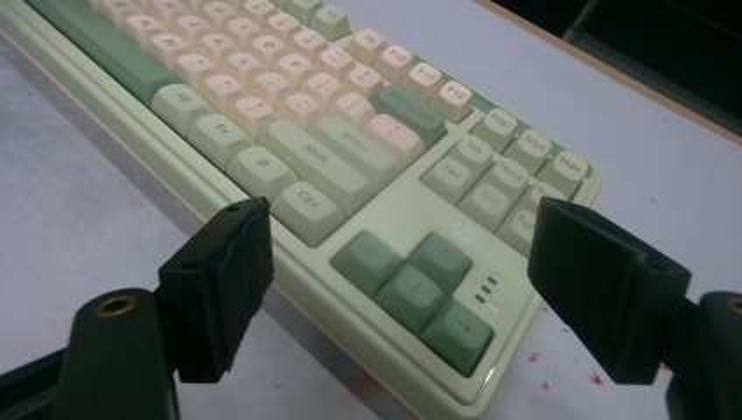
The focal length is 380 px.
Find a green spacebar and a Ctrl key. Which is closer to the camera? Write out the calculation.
Green spacebar: at (114, 51), depth ≈ 16.1 cm
Ctrl key: at (305, 210), depth ≈ 13.3 cm
Comparison: 13.3 < 16.1
Answer: Ctrl key
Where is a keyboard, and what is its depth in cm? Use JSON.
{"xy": [263, 100], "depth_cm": 16.9}
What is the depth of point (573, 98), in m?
0.31
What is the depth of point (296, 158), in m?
0.15
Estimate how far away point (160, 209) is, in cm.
15.1
